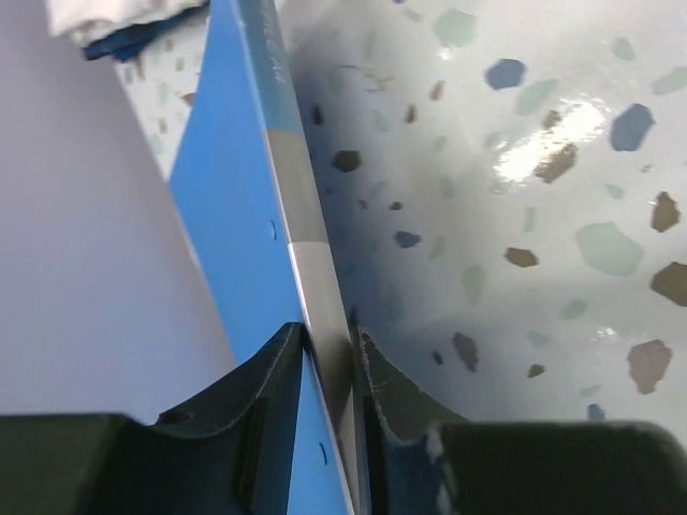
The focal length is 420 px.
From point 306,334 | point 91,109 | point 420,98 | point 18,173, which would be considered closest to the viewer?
point 306,334

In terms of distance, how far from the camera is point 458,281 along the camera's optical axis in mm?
201

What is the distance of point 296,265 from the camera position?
13.5 centimetres

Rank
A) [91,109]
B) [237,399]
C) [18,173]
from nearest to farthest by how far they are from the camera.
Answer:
[237,399]
[18,173]
[91,109]

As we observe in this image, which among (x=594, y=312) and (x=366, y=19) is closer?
(x=594, y=312)

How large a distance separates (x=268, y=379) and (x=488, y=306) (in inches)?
5.15

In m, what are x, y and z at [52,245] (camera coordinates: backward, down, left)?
(-0.321, -0.012, 0.232)

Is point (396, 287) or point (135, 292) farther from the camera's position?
point (135, 292)

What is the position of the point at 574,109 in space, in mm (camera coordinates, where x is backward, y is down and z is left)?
(-154, -56, -83)

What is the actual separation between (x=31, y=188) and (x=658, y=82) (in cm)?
40.6

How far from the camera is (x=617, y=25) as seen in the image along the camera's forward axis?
141mm

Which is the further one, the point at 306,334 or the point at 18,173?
the point at 18,173

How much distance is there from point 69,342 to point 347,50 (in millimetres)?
277

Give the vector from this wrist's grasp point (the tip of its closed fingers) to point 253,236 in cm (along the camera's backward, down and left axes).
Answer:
(-2.1, -3.4, 3.1)

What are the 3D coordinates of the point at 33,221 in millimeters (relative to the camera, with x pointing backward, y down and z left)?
(-321, -31, 245)

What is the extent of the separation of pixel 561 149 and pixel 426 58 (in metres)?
0.073

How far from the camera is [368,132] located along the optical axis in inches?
8.54

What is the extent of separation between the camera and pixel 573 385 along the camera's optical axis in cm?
17.5

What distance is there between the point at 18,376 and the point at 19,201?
136 millimetres

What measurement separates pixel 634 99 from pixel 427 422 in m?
0.139

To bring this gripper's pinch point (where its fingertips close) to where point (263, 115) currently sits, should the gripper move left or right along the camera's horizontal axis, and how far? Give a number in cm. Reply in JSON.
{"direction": "left", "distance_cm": 2.0}

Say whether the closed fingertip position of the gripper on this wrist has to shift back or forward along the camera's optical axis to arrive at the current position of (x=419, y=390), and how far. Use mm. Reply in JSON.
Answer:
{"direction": "back", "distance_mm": 62}

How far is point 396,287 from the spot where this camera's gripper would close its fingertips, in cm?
8.5

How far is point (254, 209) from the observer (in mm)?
159

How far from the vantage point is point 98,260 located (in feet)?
1.107

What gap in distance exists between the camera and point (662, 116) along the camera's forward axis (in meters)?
0.138

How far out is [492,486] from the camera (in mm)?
30
